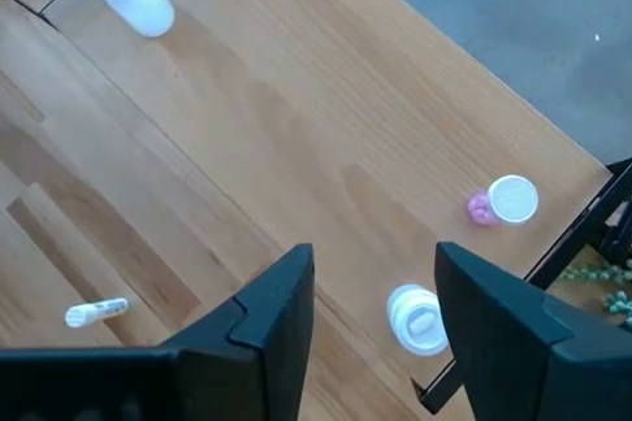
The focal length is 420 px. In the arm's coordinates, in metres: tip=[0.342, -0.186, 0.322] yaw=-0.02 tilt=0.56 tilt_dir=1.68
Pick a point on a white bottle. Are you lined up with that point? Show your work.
White bottle: pixel (82, 315)
Going straight down, the gripper lands at: (380, 265)
Offset right in the picture ≈ -0.262 m
Offset up in the picture ≈ -0.043 m
Picture right, in the arm's axes = (cos(yaw), sin(yaw)) = (cos(-0.02), sin(-0.02)) = (1.000, -0.020)
Picture up, in the arm's axes = (-sin(yaw), cos(yaw)) = (0.020, 1.000)
Move = offset right × picture right + offset up × picture up = -0.262 × (1.000, -0.020) + (-0.043) × (0.020, 1.000) = (-0.263, -0.038) m
Target = tip + move = (0.342, -0.186) + (-0.263, -0.038) = (0.079, -0.224) m
Distance to move = √((-0.263)² + (-0.038)²) = 0.266 m
Lined up (within 0.02 m)? 0.266 ≥ 0.02, so no
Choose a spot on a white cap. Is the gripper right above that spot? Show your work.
White cap: pixel (513, 194)
Going straight down, the gripper lands at: (380, 265)
Offset right in the picture ≈ 0.072 m
Offset up in the picture ≈ 0.037 m
Picture right, in the arm's axes = (cos(yaw), sin(yaw)) = (cos(-0.02), sin(-0.02)) = (1.000, -0.020)
Picture up, in the arm's axes = (-sin(yaw), cos(yaw)) = (0.020, 1.000)
Move = offset right × picture right + offset up × picture up = 0.072 × (1.000, -0.020) + 0.037 × (0.020, 1.000) = (0.073, 0.036) m
Target = tip + move = (0.342, -0.186) + (0.073, 0.036) = (0.415, -0.150) m
Distance to move = √(0.073² + 0.036²) = 0.081 m
Lined up (within 0.02 m)? 0.081 ≥ 0.02, so no
